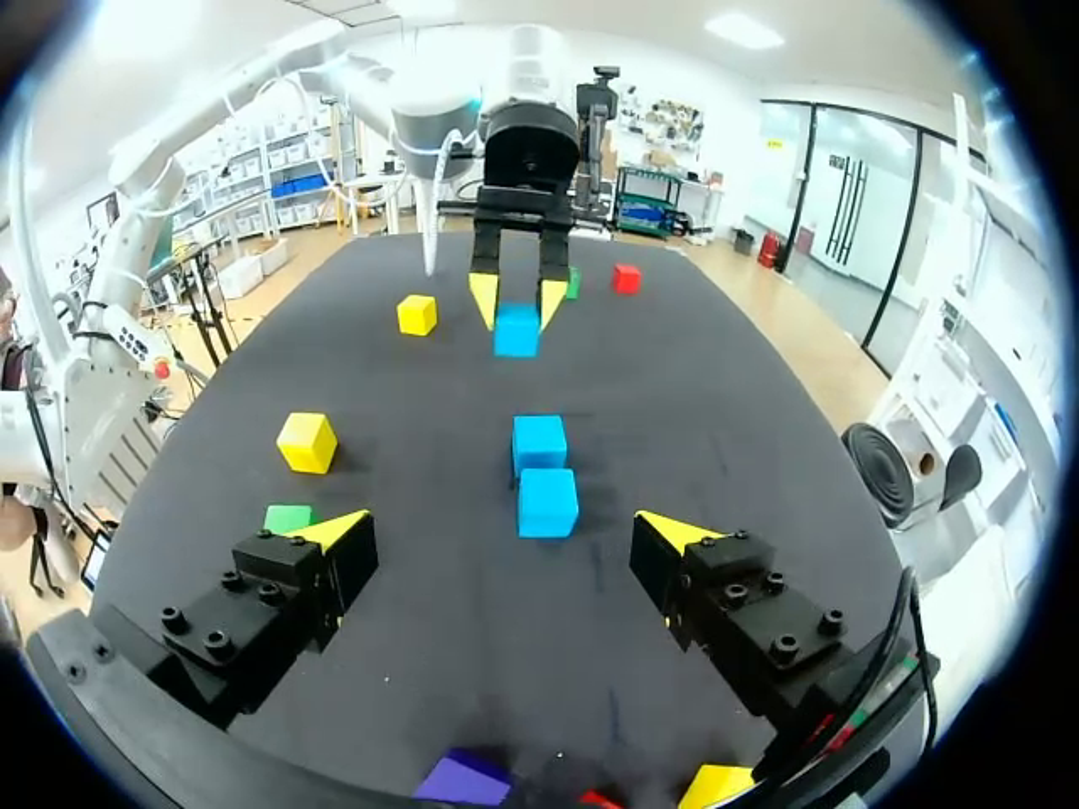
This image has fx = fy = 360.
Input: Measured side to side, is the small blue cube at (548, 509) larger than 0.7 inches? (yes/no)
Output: Yes
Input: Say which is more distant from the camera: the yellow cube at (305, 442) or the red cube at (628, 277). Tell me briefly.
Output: The red cube is the more distant one.
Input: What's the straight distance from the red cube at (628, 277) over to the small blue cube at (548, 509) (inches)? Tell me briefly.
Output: That's roughly 14.5 inches.
